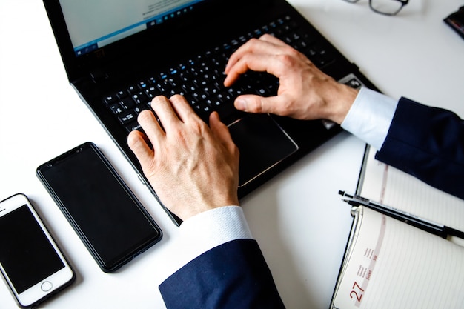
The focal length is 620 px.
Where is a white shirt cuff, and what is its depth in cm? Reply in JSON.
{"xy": [213, 230], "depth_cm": 70.7}
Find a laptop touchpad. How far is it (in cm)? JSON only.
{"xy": [259, 145], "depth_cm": 78.4}
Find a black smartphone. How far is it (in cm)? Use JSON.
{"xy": [98, 206], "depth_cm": 71.3}
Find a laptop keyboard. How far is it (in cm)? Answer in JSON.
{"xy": [211, 78], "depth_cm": 81.2}
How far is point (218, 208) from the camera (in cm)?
71.4
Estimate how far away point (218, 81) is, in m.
0.813
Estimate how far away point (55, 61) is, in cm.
82.3
